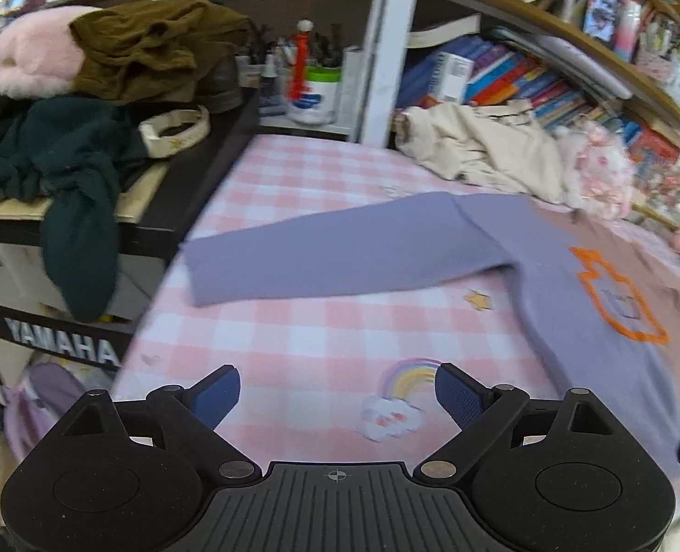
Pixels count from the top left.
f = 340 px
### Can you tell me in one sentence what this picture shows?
A black two-fingered gripper is held over a bed with a pink checked sheet, where a purple and brown long-sleeved top lies spread out near shelves of books and a Yamaha instrument draped with clothes.

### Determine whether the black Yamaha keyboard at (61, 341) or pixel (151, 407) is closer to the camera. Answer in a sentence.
Comparing how far the black Yamaha keyboard at (61, 341) and pixel (151, 407) are from the camera, the nearer is pixel (151, 407).

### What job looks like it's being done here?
Probably folding a top

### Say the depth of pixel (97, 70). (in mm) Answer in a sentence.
Pixel (97, 70) has a depth from the camera of 276 mm.

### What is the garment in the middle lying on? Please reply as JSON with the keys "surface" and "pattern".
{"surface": "bed or sheet-covered surface", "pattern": "pink and white checks"}

